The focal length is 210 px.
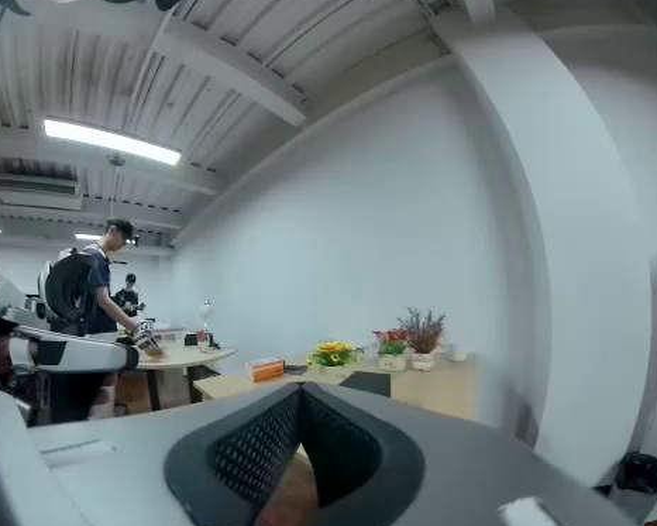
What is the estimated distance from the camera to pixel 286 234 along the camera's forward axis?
6.254 feet

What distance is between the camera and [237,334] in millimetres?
2259

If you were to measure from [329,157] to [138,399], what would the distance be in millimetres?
2801

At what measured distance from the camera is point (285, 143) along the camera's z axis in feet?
6.09

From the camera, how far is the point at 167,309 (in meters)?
3.73

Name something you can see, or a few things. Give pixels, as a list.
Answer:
- box [364,384]

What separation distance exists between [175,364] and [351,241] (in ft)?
4.55

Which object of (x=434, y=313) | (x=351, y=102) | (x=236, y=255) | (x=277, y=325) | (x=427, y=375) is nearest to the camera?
(x=427, y=375)

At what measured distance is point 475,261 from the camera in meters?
1.09

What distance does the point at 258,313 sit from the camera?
6.760ft

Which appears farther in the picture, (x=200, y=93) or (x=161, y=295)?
(x=161, y=295)

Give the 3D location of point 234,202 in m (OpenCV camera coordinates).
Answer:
(-1.160, -0.778, 2.472)

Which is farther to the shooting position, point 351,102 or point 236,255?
point 236,255

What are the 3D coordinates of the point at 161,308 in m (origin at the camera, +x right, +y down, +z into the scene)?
(-3.537, 0.923, 3.655)

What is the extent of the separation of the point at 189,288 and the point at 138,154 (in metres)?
2.44

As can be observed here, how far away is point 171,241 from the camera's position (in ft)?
12.32

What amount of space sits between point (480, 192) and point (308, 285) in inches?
53.66

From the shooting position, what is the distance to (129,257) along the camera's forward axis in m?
3.30
